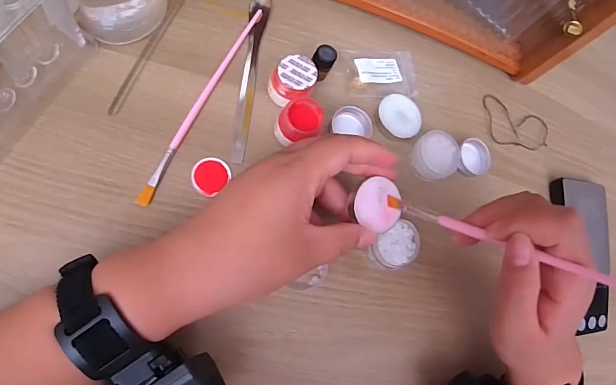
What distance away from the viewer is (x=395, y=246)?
26.9cm

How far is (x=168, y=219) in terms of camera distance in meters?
0.249

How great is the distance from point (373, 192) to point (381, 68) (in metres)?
0.113

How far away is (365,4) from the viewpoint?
304 millimetres

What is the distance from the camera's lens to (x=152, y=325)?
0.178m

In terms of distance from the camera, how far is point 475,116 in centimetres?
32.4

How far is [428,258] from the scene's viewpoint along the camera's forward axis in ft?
0.939

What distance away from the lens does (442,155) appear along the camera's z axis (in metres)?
0.290

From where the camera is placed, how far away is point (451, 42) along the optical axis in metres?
0.317

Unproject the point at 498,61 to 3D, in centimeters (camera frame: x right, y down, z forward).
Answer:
(17.0, -11.3, 32.9)

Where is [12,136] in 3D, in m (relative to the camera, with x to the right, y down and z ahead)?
(-0.199, -0.036, 0.229)

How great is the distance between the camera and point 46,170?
0.234 meters

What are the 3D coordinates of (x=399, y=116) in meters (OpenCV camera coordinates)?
(0.067, -0.055, 0.297)

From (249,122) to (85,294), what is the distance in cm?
15.5

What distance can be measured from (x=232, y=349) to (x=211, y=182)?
0.105 m
